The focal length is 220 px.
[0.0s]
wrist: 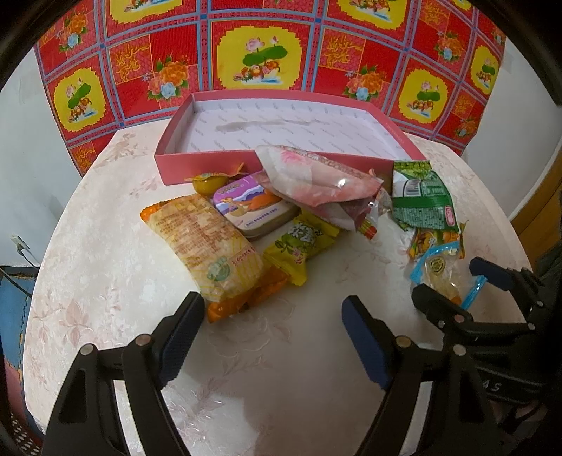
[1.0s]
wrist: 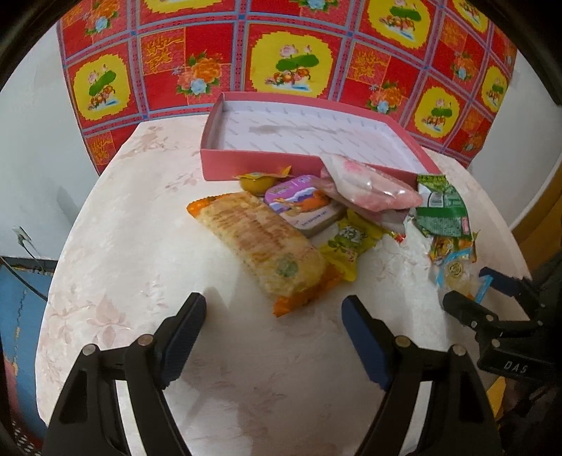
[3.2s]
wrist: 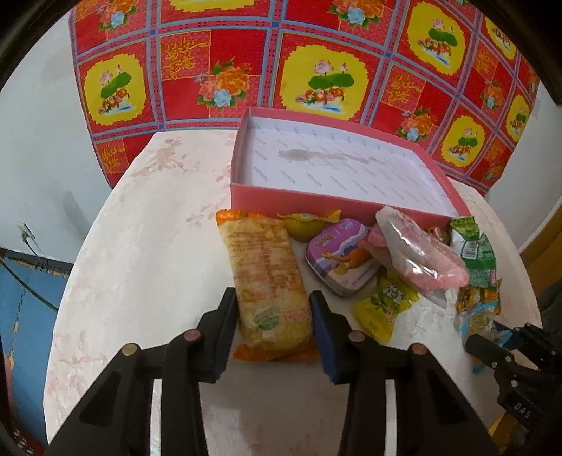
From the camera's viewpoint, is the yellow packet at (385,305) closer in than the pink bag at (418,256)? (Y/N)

N

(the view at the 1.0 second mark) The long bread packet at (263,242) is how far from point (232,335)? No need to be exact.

Best guess: 6 cm.

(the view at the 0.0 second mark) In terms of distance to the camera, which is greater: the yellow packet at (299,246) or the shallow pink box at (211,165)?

The farther one is the shallow pink box.

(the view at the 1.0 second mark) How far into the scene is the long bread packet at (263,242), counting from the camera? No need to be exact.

The camera is 12 cm from the long bread packet at (263,242).

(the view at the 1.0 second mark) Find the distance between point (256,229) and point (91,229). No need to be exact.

My estimate is 14 cm.

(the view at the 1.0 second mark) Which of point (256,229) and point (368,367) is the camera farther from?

Point (256,229) sits farther back.

